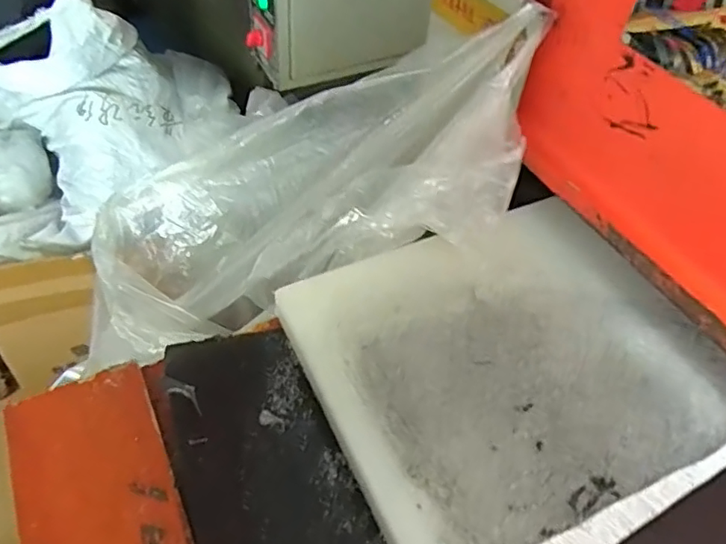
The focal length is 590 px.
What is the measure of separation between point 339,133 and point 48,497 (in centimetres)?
45.8

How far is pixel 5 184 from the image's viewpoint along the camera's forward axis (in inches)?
48.78

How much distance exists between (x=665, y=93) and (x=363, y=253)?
12.33 inches

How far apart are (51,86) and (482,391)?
1.139 m

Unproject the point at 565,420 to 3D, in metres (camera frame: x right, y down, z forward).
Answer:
(0.170, 0.124, 0.504)

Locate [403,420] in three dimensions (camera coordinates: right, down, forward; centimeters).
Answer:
(3.4, 12.2, 49.5)

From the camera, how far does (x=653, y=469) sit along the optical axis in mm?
482

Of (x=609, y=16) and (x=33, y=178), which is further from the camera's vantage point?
(x=33, y=178)

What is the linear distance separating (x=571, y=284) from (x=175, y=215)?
494 millimetres

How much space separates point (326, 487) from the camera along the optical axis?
491 mm

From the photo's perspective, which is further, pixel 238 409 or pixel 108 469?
pixel 238 409

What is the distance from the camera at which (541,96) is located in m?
0.616

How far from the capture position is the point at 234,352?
0.544 m

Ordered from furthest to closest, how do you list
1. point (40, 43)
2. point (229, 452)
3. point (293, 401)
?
point (40, 43)
point (293, 401)
point (229, 452)

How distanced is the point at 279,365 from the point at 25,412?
0.212 meters

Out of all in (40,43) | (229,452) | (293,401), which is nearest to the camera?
(229,452)

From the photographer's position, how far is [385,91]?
64.5cm

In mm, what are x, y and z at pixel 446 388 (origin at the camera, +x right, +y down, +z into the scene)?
(72, 101, 517)

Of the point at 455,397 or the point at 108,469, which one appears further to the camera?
the point at 455,397

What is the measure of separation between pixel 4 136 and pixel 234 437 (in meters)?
1.022

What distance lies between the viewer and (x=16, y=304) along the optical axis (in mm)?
1237

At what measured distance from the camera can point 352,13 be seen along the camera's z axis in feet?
3.460

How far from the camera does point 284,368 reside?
1.819 ft
